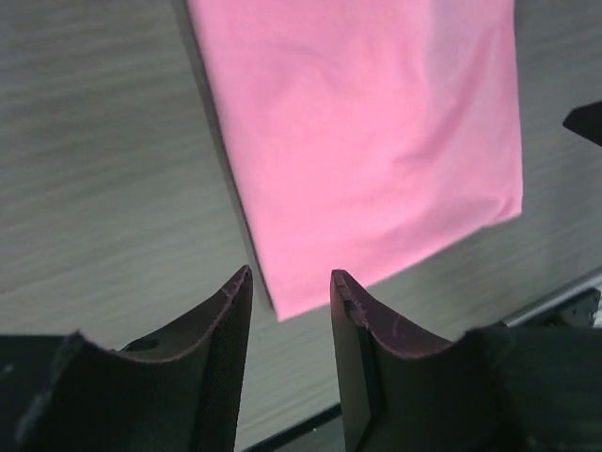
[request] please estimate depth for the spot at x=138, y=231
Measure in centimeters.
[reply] Roughly 23.1 cm
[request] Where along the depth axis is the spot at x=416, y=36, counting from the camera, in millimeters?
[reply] Roughly 236 mm
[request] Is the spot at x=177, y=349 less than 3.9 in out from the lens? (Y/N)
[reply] Y
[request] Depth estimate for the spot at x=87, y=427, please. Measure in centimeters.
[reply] Roughly 3.5 cm
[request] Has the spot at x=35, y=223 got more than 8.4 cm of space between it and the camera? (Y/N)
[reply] Y
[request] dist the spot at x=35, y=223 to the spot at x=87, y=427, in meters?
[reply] Roughly 0.217 m
